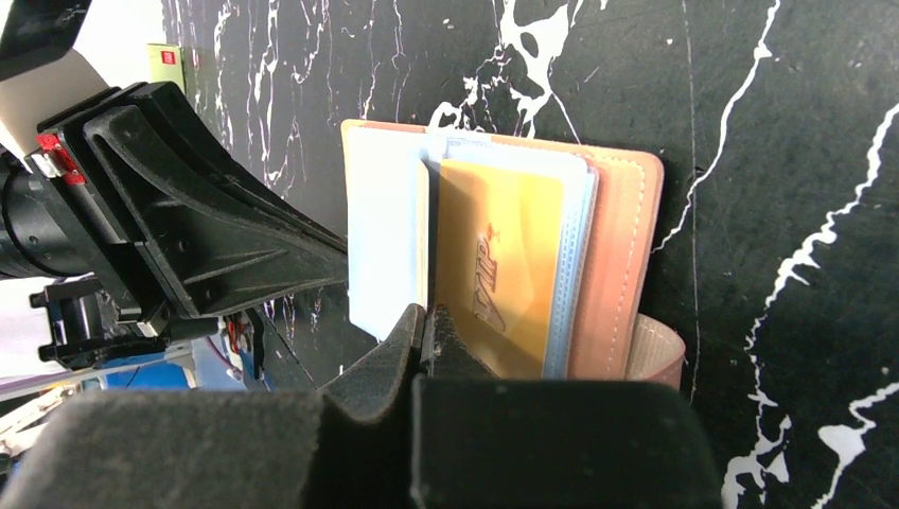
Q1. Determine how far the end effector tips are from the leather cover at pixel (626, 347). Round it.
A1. 6 cm.

